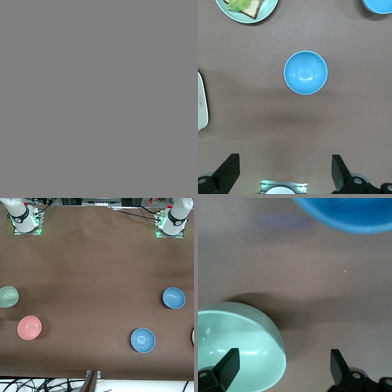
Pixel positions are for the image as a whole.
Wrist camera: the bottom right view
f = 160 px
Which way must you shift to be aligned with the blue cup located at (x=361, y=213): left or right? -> right
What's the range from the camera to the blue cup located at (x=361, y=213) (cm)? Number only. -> 11.1
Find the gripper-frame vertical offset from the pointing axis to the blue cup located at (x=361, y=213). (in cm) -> up 12.4
